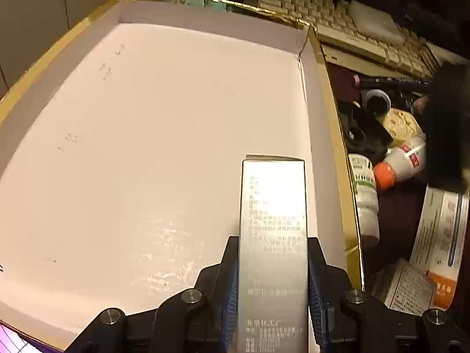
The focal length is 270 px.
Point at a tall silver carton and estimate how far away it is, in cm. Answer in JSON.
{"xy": [273, 247], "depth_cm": 10.3}
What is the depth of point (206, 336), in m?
0.066
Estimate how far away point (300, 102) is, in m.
0.238
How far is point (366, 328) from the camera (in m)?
0.064
